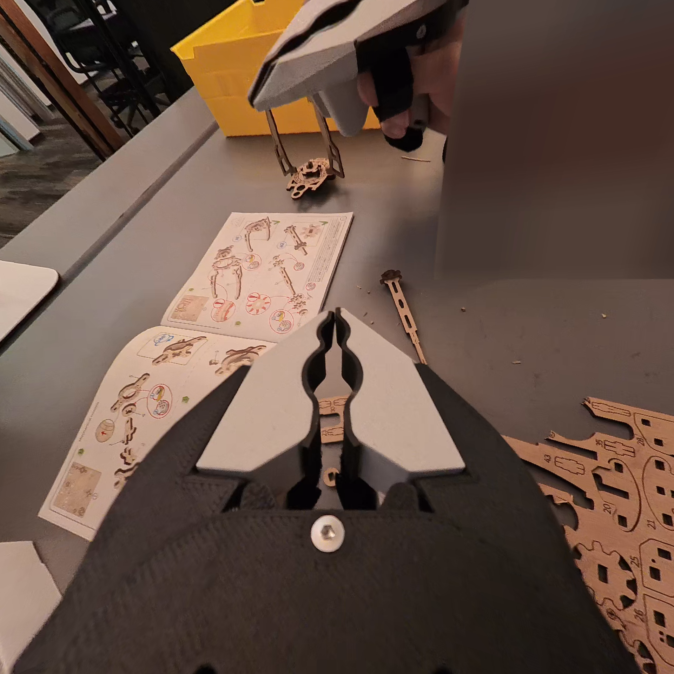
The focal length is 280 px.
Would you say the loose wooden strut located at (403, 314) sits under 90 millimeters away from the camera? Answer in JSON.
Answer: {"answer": false}
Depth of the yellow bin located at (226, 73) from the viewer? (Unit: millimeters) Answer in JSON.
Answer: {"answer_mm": 347}
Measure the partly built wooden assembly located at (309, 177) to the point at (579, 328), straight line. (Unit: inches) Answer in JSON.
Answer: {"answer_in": 11}
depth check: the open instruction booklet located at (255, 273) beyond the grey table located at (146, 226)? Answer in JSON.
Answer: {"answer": false}
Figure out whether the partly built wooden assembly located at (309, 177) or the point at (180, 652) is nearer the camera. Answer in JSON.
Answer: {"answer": "point at (180, 652)"}
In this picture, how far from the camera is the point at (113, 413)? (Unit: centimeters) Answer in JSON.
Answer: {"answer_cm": 20}
